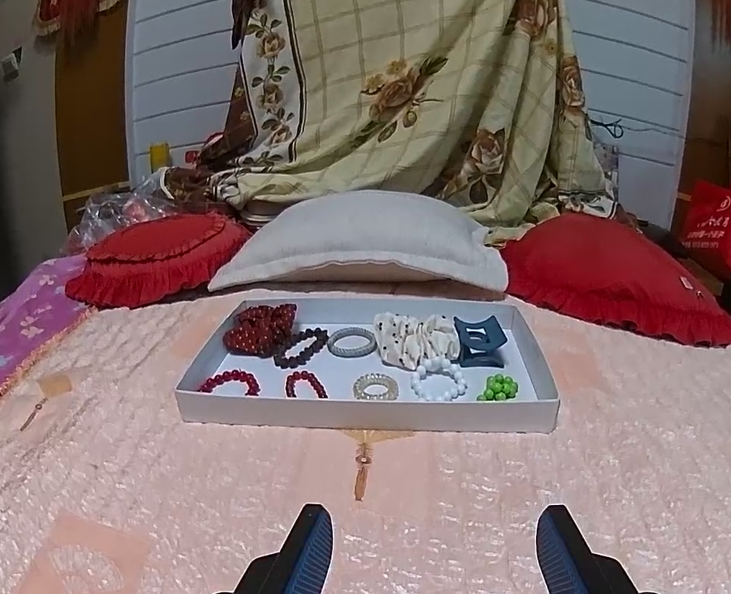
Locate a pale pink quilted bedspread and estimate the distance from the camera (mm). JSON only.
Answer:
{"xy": [438, 489], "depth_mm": 299}

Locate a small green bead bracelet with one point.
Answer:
[499, 387]

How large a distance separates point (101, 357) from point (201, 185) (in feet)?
2.418

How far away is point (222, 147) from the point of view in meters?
1.174

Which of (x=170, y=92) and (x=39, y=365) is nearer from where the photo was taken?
(x=39, y=365)

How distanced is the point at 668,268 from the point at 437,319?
0.389 m

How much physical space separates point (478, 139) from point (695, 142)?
0.733m

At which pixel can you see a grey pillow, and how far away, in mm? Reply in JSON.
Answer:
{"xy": [364, 241], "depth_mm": 635}

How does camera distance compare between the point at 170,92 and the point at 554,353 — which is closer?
the point at 554,353

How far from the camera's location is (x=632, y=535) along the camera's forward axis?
0.789 ft

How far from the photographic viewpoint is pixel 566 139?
1.057 metres

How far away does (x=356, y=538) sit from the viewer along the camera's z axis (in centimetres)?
26.1

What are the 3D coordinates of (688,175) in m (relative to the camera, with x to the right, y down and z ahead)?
(0.981, -0.450, 1.156)

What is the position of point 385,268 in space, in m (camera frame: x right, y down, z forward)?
(0.027, -0.040, 0.630)

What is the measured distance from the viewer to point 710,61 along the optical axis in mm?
1007

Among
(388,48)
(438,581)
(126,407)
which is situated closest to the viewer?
(438,581)

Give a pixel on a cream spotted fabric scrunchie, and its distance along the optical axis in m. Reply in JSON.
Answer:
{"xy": [416, 334], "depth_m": 0.469}

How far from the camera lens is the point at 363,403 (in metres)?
0.363

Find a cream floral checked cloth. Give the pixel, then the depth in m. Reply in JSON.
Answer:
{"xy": [416, 67], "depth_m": 1.050}

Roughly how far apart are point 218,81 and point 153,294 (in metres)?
0.929

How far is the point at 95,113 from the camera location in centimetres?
130.5

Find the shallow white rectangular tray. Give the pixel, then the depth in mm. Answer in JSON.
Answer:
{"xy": [364, 411], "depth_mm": 366}

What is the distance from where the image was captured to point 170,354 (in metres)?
0.502
